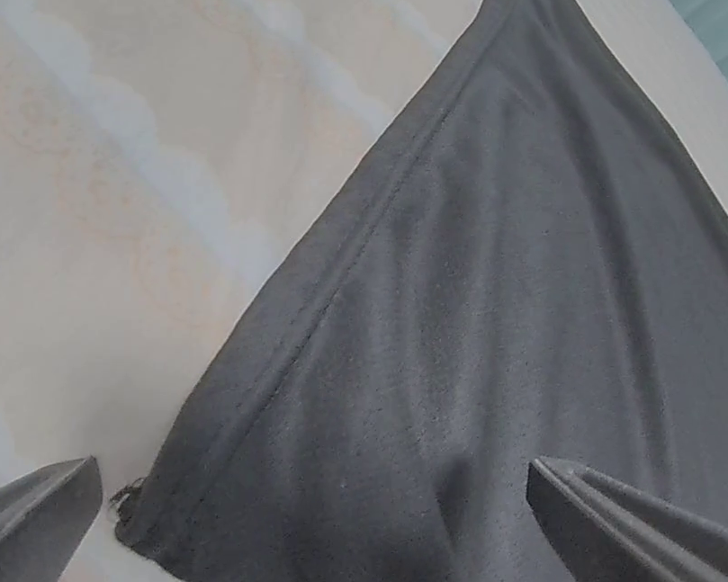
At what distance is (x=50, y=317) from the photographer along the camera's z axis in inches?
3.47

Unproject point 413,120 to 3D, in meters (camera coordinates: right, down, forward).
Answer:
(0.019, -0.064, 0.169)

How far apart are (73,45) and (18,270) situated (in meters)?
0.068

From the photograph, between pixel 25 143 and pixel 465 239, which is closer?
pixel 25 143

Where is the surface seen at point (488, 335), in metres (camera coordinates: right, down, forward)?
(0.041, 0.015, 0.153)

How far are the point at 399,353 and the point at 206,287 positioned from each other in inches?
2.19

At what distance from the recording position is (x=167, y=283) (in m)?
0.104

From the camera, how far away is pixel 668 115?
40.1 cm

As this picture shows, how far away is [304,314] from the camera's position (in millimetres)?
120

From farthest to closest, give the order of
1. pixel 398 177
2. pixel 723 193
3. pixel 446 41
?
pixel 723 193
pixel 446 41
pixel 398 177

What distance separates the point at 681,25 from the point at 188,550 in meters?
1.271

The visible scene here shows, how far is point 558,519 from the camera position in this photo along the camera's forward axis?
88 millimetres

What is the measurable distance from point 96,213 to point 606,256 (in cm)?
21.2

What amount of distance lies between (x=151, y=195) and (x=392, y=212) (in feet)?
0.244

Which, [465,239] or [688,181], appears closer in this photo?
[465,239]

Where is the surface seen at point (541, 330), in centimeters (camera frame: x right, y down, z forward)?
(6.5, 1.5, 16.9)

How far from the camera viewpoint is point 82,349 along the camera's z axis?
9.1cm

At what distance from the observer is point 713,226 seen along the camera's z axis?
339mm

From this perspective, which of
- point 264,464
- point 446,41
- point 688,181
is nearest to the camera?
point 264,464

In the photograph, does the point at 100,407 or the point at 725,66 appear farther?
the point at 725,66

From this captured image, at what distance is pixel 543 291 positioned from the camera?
17.5 cm

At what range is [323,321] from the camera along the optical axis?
0.405 ft

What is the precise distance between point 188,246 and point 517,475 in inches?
4.72
